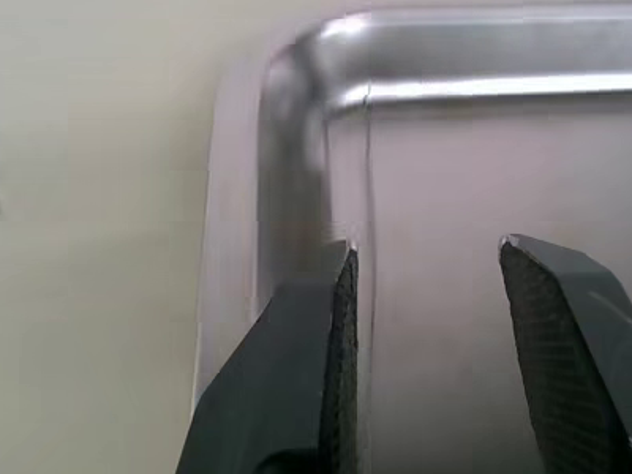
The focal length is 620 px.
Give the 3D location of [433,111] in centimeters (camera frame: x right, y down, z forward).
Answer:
(4.2, -4.4, 21.5)

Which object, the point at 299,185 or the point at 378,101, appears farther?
the point at 378,101

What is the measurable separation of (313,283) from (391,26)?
0.14 m

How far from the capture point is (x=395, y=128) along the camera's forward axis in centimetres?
21.0

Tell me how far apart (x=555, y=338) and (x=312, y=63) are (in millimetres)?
147

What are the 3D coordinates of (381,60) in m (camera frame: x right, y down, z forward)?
(0.022, -0.060, 0.206)

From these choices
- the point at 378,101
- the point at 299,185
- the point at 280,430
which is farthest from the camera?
the point at 378,101

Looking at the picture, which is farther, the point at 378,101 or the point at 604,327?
the point at 378,101

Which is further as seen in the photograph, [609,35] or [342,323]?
[609,35]

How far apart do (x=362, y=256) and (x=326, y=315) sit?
103 millimetres

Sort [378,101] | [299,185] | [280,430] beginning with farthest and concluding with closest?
1. [378,101]
2. [299,185]
3. [280,430]

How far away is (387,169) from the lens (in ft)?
0.66

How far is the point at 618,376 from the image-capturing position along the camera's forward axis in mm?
63

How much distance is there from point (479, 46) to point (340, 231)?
85 millimetres

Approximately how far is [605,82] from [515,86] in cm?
3.4

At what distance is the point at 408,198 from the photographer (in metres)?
0.19

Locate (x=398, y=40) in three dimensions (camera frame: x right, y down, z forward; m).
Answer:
(0.028, -0.066, 0.204)

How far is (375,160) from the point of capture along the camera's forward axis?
20.2 centimetres

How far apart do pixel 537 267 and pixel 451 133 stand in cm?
13.4

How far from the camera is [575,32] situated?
0.21 meters

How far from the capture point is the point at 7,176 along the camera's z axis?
207mm

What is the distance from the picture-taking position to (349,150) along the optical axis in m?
0.20

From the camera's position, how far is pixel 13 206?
0.652ft
